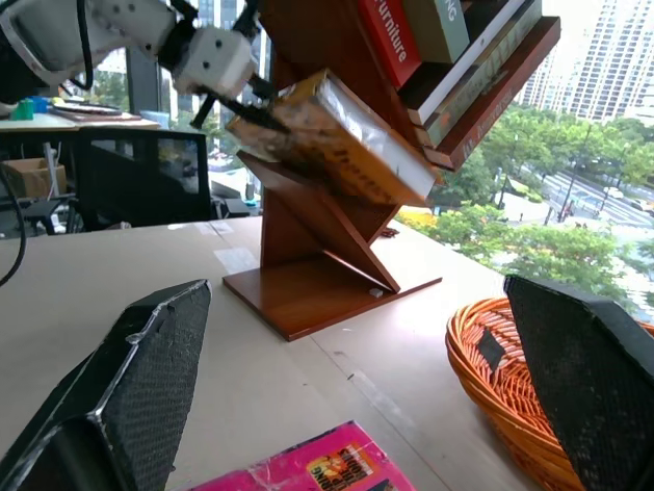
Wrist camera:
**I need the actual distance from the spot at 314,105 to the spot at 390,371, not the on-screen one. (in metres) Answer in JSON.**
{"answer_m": 0.266}

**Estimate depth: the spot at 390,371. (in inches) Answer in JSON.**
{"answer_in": 16.3}

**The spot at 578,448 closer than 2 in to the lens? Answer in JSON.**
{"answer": false}

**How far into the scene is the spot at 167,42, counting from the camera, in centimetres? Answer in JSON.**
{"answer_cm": 36.0}

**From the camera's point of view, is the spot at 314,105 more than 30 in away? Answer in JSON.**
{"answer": false}

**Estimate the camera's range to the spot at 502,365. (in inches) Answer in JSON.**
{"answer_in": 16.8}

